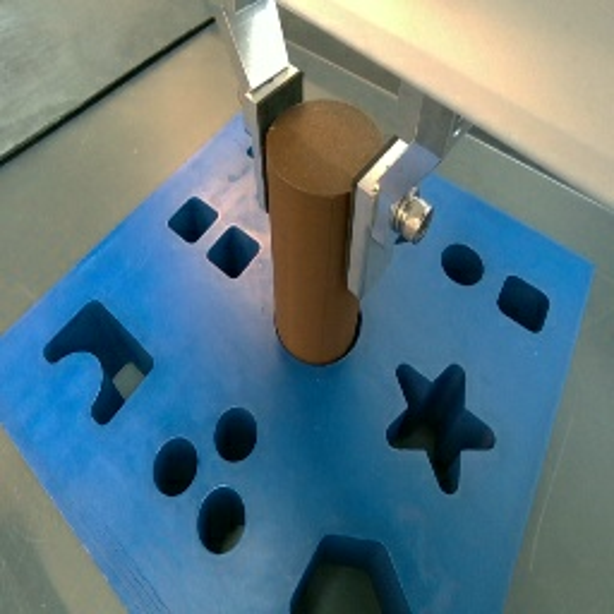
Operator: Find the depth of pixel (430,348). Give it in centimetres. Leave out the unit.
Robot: 17.7
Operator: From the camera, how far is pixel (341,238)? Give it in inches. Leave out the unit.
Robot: 5.0
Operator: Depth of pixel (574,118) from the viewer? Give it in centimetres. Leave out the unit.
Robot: 6.0
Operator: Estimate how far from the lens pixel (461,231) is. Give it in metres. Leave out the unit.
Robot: 0.211
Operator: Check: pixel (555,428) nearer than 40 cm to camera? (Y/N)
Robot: Y
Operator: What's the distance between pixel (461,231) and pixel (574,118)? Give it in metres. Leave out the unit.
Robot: 0.158
